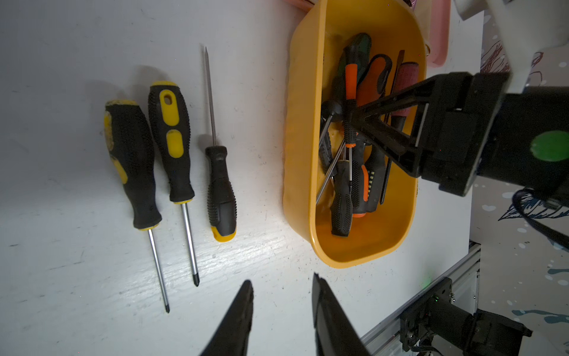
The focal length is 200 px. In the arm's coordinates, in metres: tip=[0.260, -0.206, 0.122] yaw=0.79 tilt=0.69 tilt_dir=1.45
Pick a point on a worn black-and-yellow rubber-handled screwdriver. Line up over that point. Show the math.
Worn black-and-yellow rubber-handled screwdriver: pixel (166, 104)
Where the gripper would land: (227, 233)
Offset right in the picture ≈ -0.041 m
Offset up in the picture ≈ 0.093 m
Picture right, in the arm's axes = (cos(yaw), sin(yaw)) = (cos(0.79), sin(0.79)) = (0.704, 0.710)
Picture up, in the arm's axes = (-sin(yaw), cos(yaw)) = (-0.710, 0.704)
Move = offset right × picture right + offset up × picture up = -0.041 × (0.704, 0.710) + 0.093 × (-0.710, 0.704) = (-0.095, 0.036) m
New position = tip + move = (0.260, -0.206) + (-0.095, 0.036) = (0.165, -0.170) m
Distance to move = √((-0.095)² + 0.036²) = 0.102 m
Lined up before the move (within 0.02 m)? 0.102 ≥ 0.02, so no
